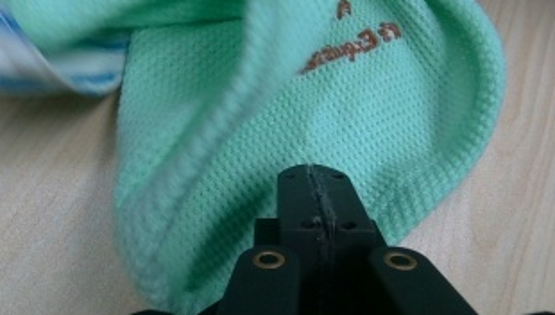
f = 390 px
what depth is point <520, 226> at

roughly 13.1 centimeters

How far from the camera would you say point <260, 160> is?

roughly 10.1 centimeters

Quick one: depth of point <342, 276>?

roughly 7.2 centimeters

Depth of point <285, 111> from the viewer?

roughly 10.5 centimeters

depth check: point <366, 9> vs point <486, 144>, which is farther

point <366, 9>

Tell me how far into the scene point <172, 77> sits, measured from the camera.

roughly 10.0 centimeters

